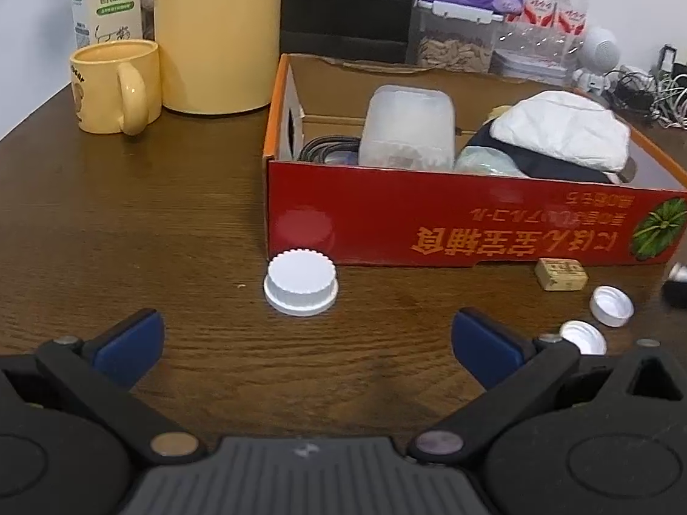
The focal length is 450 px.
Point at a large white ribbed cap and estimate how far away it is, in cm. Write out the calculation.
Location: (301, 282)
Endpoints: (264, 283), (338, 283)
Size in the image = 338 - 264 = 74 px
Real size ≈ 4.0 cm
Depth = focal length × real size / size in the image = 450 × 4.0 / 74 = 24.3 cm
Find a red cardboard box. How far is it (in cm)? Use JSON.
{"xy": [482, 219], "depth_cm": 25.3}
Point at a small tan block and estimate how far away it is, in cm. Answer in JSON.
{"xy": [561, 273], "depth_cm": 25.8}
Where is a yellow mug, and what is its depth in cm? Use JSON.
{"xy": [116, 88], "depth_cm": 39.2}
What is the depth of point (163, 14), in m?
0.419
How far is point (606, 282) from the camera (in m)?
0.267
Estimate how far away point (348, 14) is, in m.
0.548
